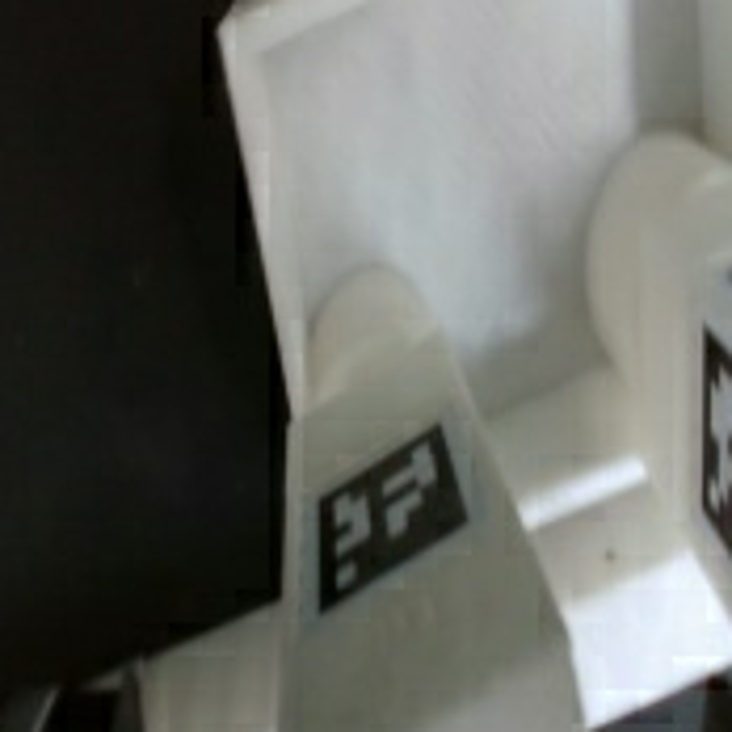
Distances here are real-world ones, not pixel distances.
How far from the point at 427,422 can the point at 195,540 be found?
0.264 ft

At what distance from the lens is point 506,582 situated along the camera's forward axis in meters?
0.07

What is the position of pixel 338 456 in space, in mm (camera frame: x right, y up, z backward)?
(-4, -8, -108)

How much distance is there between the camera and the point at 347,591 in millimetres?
86

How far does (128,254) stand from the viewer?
0.483 feet

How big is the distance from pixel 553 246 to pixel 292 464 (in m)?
0.07

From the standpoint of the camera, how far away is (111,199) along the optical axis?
5.68 inches

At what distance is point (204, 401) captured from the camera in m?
0.16

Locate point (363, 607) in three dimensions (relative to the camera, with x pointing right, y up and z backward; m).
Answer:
(0.000, -0.017, -0.083)

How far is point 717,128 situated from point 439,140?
0.06 meters

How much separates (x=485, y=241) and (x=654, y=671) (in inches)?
2.62

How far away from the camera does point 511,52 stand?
0.14 meters

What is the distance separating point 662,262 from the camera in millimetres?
121

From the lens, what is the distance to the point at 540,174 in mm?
149

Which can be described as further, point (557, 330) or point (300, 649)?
point (557, 330)

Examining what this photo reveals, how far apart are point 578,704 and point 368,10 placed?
3.78 inches

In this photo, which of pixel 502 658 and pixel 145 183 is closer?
pixel 502 658

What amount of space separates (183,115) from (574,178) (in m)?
0.09

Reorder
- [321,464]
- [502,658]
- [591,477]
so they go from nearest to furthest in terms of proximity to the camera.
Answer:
[502,658] < [321,464] < [591,477]

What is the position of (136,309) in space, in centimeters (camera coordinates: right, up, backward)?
(-5.1, 0.7, -15.0)

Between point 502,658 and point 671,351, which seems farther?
point 671,351

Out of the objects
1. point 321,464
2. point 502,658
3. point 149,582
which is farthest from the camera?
point 149,582

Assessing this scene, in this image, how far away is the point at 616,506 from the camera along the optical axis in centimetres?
15.5
